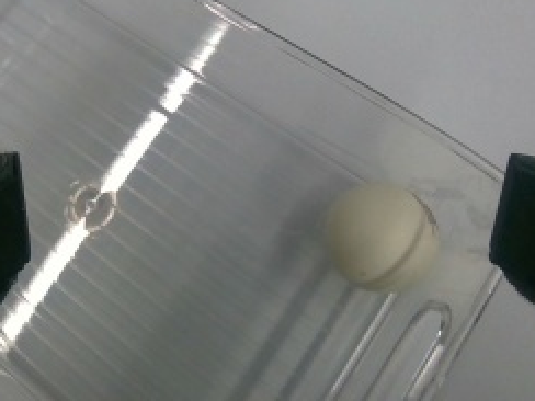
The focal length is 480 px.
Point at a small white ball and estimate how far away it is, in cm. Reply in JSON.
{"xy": [382, 237], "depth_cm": 16.0}
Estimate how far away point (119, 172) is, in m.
0.220
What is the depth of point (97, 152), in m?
0.223
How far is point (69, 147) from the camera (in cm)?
22.6
